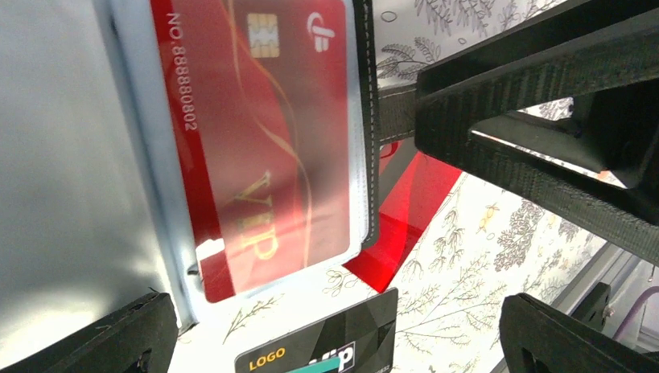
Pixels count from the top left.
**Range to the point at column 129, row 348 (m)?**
Roughly 0.075m.

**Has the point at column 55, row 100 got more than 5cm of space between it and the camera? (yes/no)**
Yes

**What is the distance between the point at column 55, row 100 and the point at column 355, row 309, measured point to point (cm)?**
That's roughly 13.4cm.

